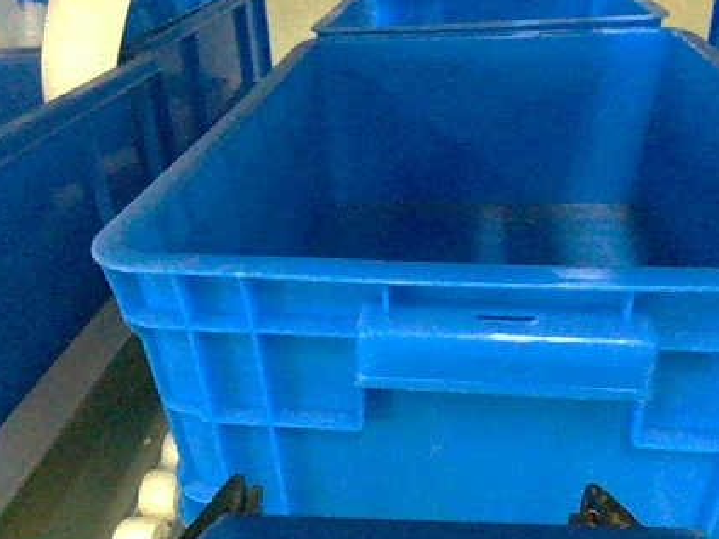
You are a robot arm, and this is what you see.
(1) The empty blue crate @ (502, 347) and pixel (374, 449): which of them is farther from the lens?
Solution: pixel (374, 449)
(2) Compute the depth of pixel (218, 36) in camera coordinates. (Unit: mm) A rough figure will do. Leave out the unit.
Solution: 832
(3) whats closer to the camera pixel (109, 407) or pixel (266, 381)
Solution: pixel (266, 381)
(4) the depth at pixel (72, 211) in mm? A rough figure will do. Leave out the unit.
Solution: 489
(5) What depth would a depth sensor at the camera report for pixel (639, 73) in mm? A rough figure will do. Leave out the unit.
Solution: 582
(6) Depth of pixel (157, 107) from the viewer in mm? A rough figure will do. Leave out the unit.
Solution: 632
